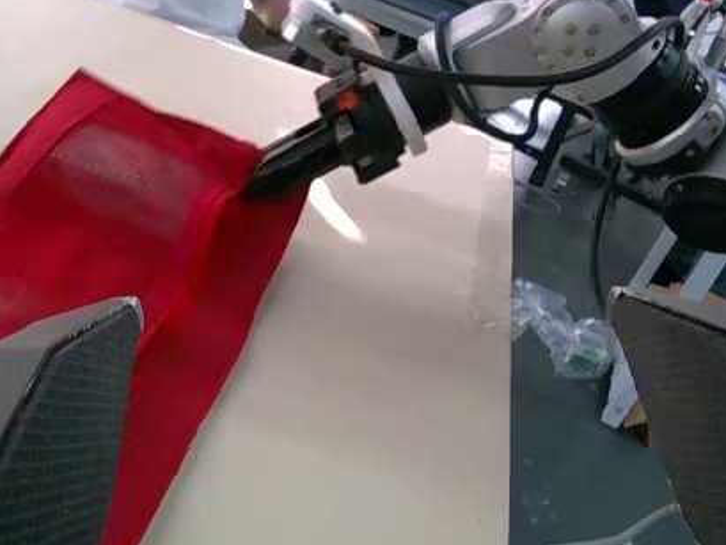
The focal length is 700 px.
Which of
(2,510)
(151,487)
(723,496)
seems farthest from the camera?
(151,487)

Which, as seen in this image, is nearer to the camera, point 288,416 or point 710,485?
point 710,485

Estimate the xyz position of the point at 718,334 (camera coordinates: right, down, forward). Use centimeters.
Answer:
(4.0, 0.7, 8.1)

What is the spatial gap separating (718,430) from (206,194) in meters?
0.356

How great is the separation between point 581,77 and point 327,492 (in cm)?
25.0

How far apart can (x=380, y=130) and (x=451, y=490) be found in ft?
0.643

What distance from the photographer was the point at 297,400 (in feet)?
1.105

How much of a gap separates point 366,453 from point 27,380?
268mm

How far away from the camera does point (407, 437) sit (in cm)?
34.1

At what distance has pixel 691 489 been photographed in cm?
8.6

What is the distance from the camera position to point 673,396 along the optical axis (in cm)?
9.0

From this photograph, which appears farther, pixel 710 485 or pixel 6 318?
pixel 6 318

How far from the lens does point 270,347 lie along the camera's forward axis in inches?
14.16

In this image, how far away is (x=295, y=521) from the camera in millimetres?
281

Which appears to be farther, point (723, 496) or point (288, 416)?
point (288, 416)

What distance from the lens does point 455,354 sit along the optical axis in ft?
1.335

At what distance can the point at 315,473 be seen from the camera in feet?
0.998

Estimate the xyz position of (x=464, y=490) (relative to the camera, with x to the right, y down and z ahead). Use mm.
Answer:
(46, 100, 326)

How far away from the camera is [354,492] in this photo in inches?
11.93

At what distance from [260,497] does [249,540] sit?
0.068 feet

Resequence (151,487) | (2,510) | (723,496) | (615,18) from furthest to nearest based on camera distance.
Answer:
(615,18)
(151,487)
(723,496)
(2,510)

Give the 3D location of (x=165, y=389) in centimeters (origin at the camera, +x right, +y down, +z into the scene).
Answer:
(-8.7, 5.2, 30.5)

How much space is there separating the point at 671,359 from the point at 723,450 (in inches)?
0.56
